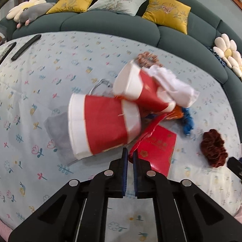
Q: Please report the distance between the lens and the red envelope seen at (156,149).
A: 0.140 m.
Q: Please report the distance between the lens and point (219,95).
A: 0.297 m.
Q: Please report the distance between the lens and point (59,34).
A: 0.281 m.
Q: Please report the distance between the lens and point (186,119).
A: 0.191 m.
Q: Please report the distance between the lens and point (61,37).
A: 0.271 m.
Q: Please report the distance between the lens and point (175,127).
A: 0.195 m.
